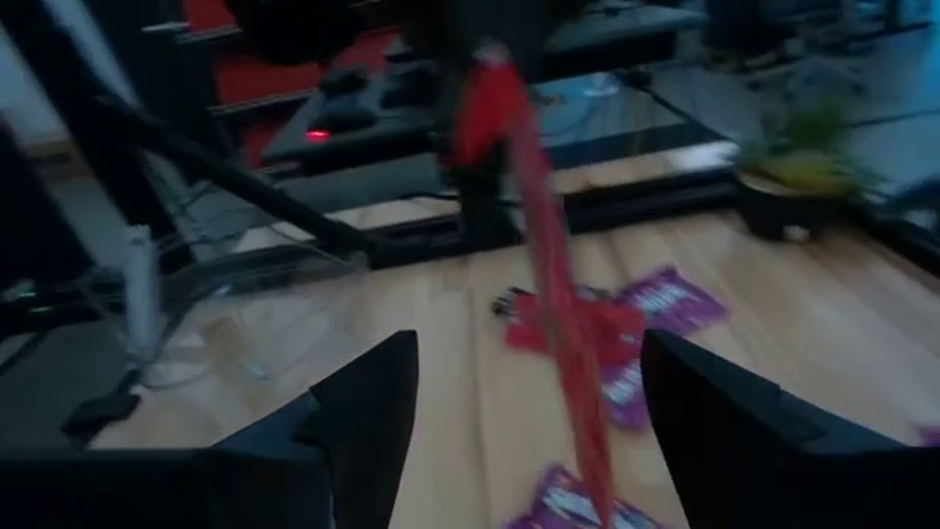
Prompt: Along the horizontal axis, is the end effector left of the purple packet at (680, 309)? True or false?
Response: True

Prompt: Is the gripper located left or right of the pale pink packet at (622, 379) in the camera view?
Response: Left

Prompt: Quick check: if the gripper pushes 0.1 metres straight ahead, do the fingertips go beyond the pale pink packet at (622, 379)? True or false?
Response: False

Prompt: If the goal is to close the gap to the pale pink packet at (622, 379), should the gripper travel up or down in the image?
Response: Down

